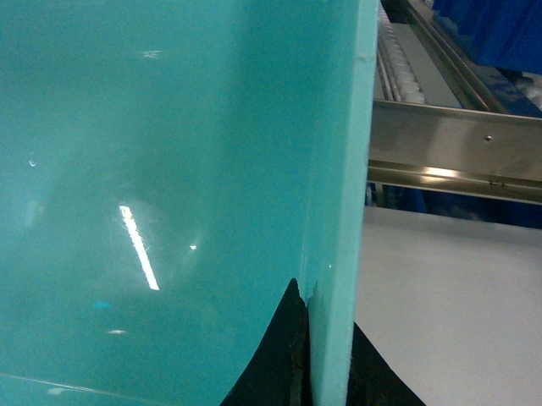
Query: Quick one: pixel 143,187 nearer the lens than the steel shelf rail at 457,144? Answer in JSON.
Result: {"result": true}
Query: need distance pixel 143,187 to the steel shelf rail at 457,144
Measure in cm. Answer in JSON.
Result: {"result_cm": 34.7}
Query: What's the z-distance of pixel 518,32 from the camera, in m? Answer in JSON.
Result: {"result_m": 0.474}
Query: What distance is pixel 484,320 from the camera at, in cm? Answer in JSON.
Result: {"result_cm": 40.0}
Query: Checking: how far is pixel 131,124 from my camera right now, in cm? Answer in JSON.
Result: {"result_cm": 16.7}
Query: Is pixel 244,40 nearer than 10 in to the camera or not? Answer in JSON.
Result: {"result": true}
